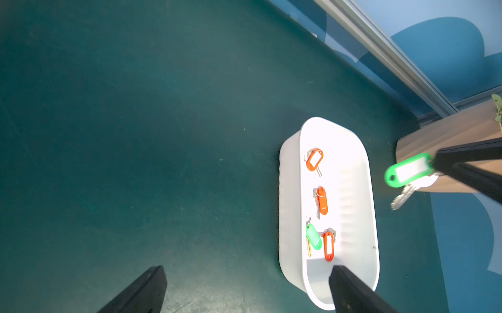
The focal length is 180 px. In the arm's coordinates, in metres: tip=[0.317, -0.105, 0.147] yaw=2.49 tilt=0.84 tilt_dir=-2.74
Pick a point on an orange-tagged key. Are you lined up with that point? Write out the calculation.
Orange-tagged key: pixel (321, 191)
Where the gripper would land if lowered vertically: (194, 233)
Gap right in the image ≈ 0.220 m
Gap up in the image ≈ 0.055 m
Image right, in the arm's axes = (cos(yaw), sin(yaw)) = (cos(2.49), sin(2.49)) = (-0.795, 0.606)
Image up, in the arm's axes = (-sin(yaw), cos(yaw)) = (-0.606, -0.795)
Move = gap right * image right + gap up * image up = 0.220 * (-0.795, 0.606) + 0.055 * (-0.606, -0.795) = (-0.208, 0.090) m
New position = tip + move = (0.317, -0.105) + (-0.208, 0.090) = (0.109, -0.015) m
Distance to move = sqrt((-0.208)^2 + 0.090^2) = 0.227 m
Lined up (within 0.02 m)? 0.227 >= 0.02, so no
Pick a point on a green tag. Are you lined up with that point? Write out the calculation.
Green tag: pixel (415, 167)
Where the gripper would land if lowered vertically: (194, 233)
Gap right in the image ≈ 0.163 m
Gap up in the image ≈ 0.062 m
Image right, in the arm's axes = (cos(yaw), sin(yaw)) = (cos(2.49), sin(2.49)) = (-0.795, 0.606)
Image up, in the arm's axes = (-sin(yaw), cos(yaw)) = (-0.606, -0.795)
Move = gap right * image right + gap up * image up = 0.163 * (-0.795, 0.606) + 0.062 * (-0.606, -0.795) = (-0.167, 0.049) m
New position = tip + move = (0.317, -0.105) + (-0.167, 0.049) = (0.150, -0.056) m
Distance to move = sqrt((-0.167)^2 + 0.049^2) = 0.174 m
Lined up (within 0.02 m)? 0.174 >= 0.02, so no
